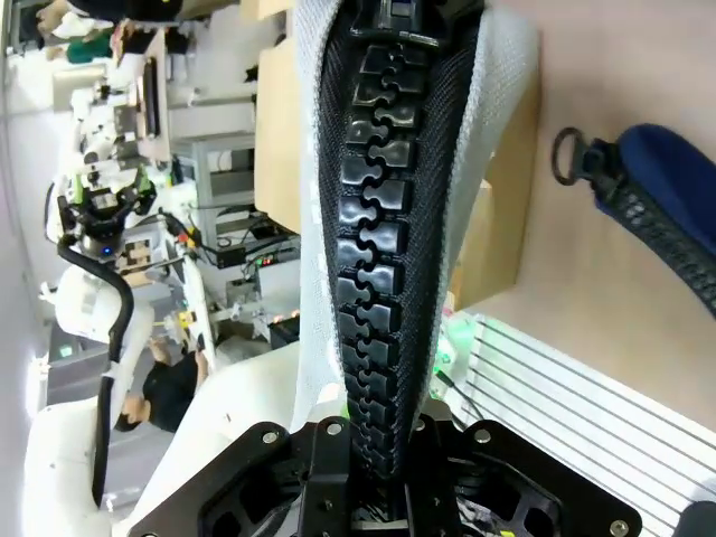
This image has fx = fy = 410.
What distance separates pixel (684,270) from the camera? Around 17.1 centimetres
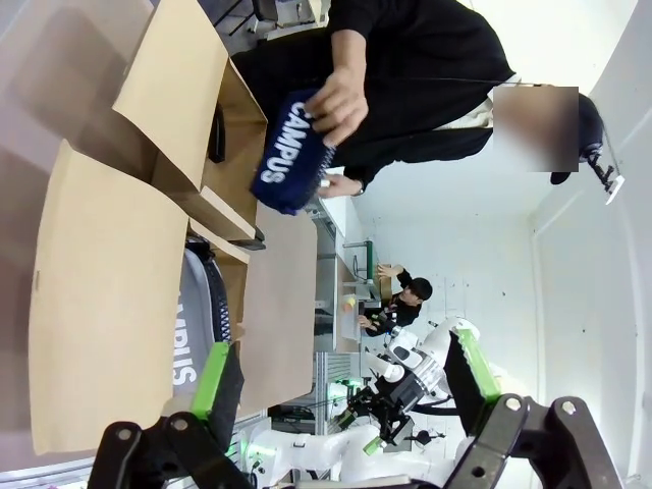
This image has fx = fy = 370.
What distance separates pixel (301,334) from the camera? Around 109.4 centimetres
